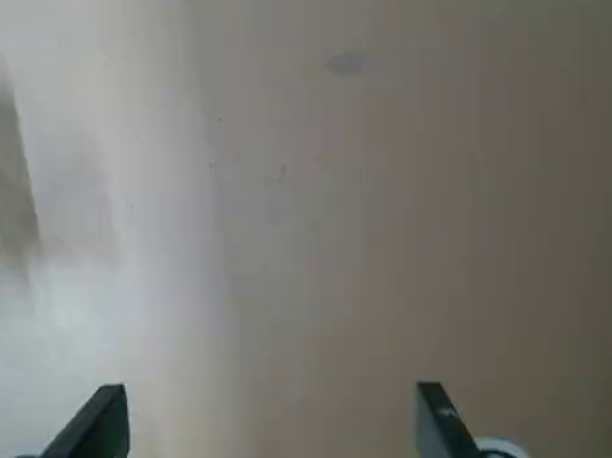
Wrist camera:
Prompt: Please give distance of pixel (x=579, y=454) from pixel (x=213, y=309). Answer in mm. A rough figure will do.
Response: 497 millimeters

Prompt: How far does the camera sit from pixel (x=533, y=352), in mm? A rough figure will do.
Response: 613 millimeters

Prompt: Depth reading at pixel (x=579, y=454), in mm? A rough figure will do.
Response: 634 millimeters

